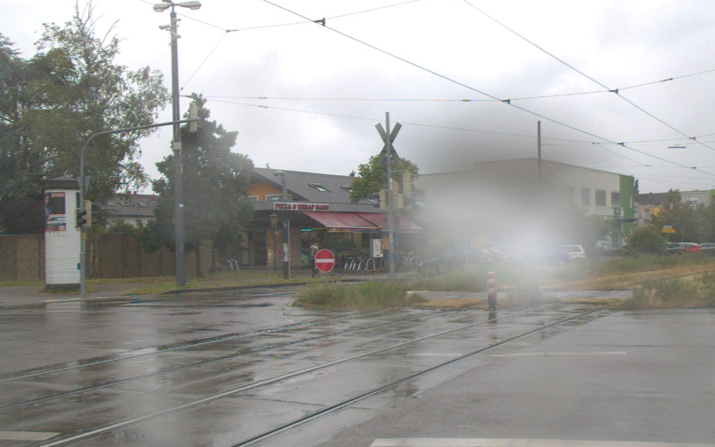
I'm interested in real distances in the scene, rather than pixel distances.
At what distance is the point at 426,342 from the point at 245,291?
2085cm

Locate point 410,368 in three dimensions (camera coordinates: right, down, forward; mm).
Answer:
(654, 1710, 9637)

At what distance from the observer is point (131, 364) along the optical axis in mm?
10497

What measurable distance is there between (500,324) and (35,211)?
47547 mm

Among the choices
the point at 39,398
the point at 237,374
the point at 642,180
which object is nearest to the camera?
the point at 39,398

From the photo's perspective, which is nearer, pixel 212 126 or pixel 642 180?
pixel 642 180

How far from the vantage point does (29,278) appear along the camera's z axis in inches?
1597

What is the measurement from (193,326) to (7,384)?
5.83 meters

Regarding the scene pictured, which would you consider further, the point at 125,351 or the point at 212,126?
the point at 212,126

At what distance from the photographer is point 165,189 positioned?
40.2 m

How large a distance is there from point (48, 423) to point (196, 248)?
109ft

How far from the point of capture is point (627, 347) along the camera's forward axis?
1063 centimetres

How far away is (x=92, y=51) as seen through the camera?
37499mm

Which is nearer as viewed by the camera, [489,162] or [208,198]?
[208,198]

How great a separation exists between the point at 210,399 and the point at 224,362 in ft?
9.44

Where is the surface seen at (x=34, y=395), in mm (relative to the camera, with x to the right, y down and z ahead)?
(-3484, 1775, 8631)

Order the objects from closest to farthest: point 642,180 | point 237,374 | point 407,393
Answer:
1. point 407,393
2. point 237,374
3. point 642,180

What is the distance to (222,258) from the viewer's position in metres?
42.3

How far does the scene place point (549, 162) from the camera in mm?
77290

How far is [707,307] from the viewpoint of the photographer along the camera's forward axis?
16840mm

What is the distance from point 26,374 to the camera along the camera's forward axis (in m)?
10.3

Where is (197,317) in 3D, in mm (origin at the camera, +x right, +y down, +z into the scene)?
(-3364, 1903, 16711)

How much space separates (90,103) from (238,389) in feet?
109
